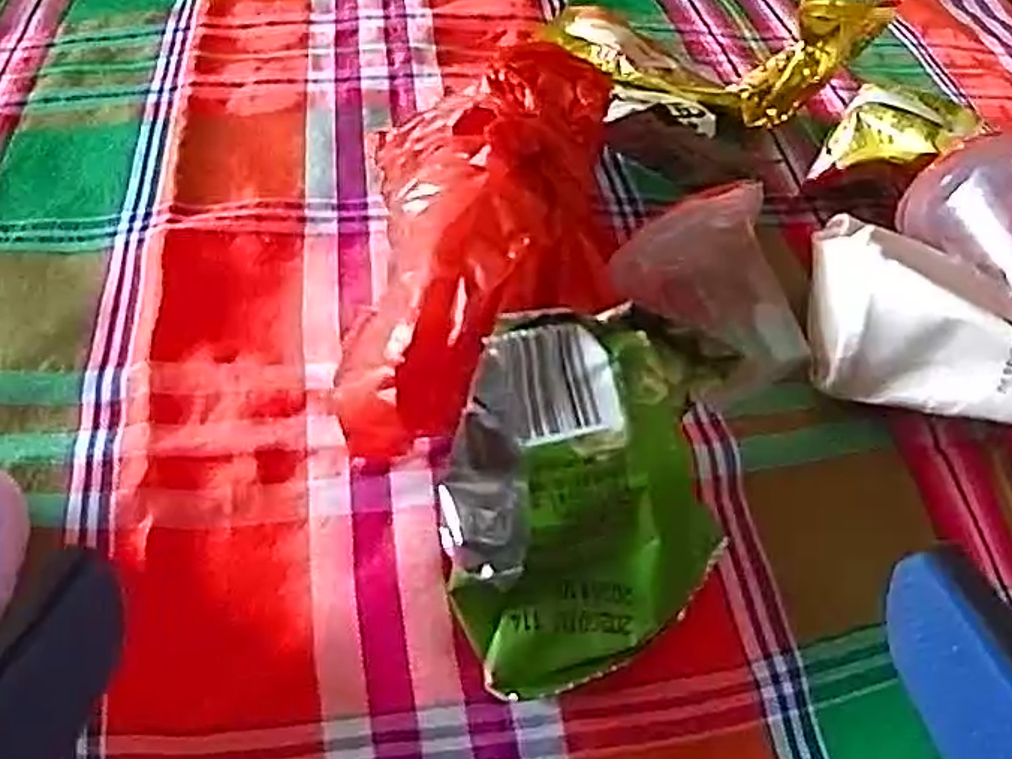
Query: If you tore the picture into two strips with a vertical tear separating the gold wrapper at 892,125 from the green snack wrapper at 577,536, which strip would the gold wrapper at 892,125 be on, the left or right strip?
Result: right
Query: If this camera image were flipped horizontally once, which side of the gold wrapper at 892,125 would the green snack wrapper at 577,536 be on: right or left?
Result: right
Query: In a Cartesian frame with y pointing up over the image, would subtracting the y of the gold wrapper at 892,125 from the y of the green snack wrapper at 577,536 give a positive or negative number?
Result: negative
